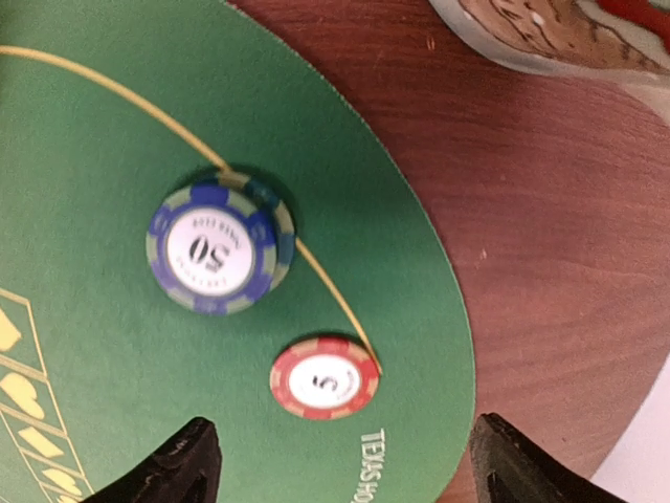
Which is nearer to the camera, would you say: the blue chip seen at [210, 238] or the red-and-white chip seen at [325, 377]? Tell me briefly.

the blue chip

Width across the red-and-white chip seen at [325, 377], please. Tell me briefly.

Best guess: 40 millimeters.

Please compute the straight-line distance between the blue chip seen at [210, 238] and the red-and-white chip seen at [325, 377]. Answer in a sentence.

I get 65 millimeters.

